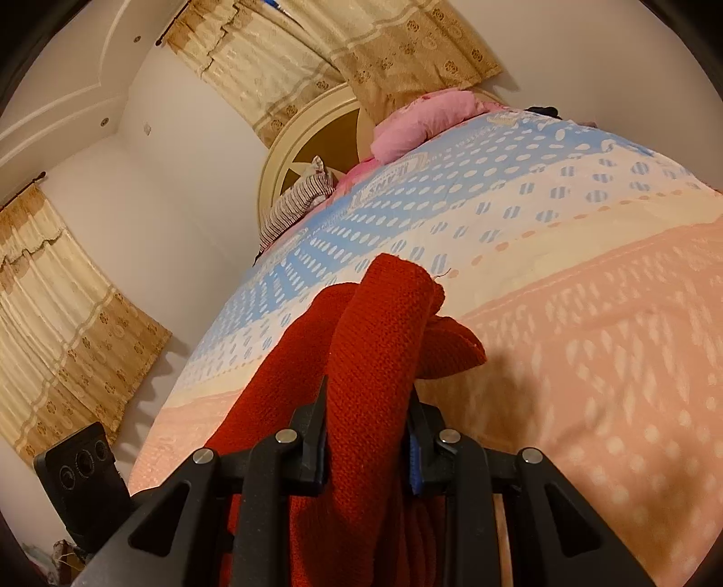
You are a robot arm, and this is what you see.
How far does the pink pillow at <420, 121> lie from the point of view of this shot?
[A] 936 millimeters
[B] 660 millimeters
A
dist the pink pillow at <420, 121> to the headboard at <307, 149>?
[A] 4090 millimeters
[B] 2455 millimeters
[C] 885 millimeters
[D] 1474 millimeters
C
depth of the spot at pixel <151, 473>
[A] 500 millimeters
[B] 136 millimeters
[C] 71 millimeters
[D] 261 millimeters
A
